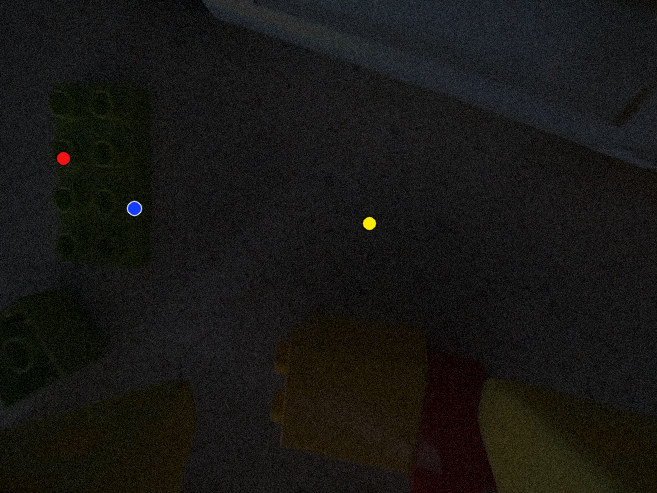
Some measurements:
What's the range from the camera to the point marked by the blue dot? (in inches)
Around 5.5 in
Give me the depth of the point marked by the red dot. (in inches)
Around 5.5 in
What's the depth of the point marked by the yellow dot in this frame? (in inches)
Around 5.3 in
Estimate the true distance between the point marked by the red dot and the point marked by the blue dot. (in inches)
Around 1.2 in
